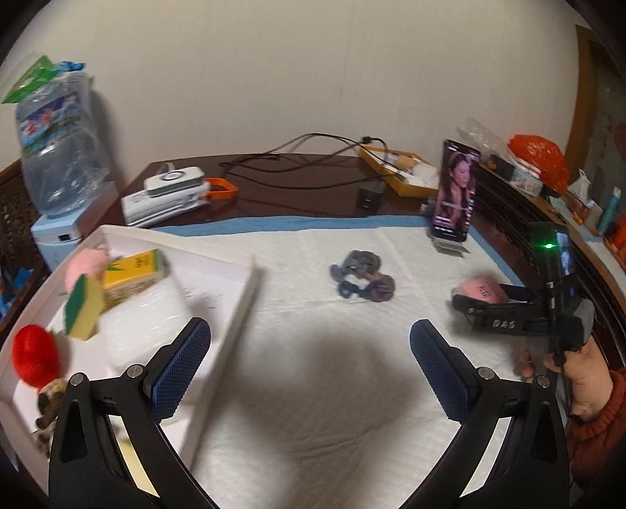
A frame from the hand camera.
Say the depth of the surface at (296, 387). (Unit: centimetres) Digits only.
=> 17.3
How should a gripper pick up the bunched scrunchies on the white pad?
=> Close gently around the soft fabric from both sides and lift straight up.
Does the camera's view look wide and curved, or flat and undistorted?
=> Wide and curved, like a fisheye
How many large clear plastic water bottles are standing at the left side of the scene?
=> One
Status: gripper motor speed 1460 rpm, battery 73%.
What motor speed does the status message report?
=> 1460 rpm
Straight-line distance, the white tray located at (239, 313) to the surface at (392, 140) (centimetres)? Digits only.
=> 72.7
